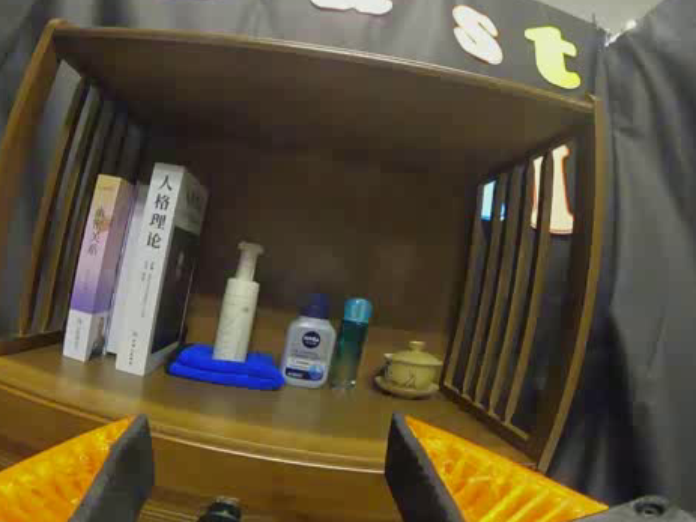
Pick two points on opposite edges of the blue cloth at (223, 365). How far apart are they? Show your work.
Actual span ≈ 12.7 cm
Endpoints: (174, 358), (281, 375)
Span in pixels = √((281 - 174)² + (375 - 358)²) = 108 px
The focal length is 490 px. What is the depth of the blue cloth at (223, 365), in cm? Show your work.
Distance = focal length · actual span / span in pixels = 490 · 12.7 / 108 = 57.6 cm
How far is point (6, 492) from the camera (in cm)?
8.5
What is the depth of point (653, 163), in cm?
110.2
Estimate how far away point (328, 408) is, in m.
0.513
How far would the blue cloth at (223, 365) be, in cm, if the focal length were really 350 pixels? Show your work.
Distance = focal length · actual span / span in pixels = 350 · 12.7 / 108 = 41.2 cm
